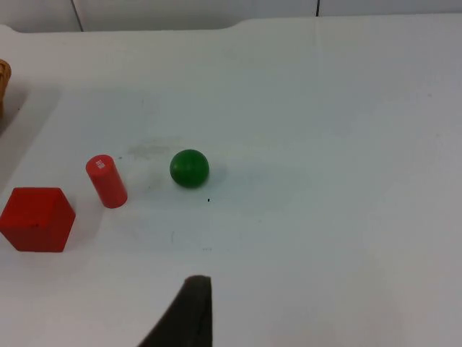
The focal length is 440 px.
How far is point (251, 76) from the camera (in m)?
0.639
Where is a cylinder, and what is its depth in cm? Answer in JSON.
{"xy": [107, 181], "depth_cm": 45.9}
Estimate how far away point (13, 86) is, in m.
0.653
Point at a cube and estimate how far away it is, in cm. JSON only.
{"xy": [36, 219], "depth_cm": 42.8}
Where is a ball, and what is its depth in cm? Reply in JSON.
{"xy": [189, 168], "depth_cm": 48.2}
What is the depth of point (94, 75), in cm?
66.1
